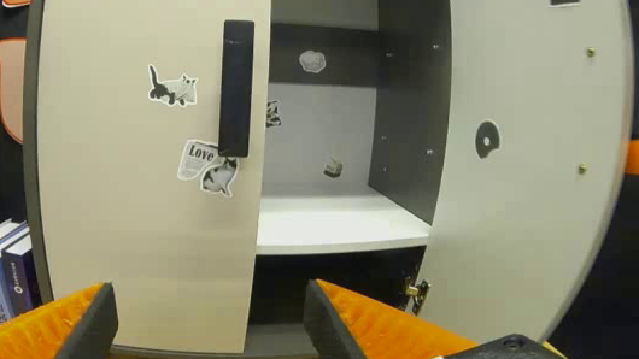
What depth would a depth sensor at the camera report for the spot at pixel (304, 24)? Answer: 65.1 cm
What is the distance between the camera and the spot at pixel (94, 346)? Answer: 11.4 cm
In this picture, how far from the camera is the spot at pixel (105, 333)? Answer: 12.8 cm
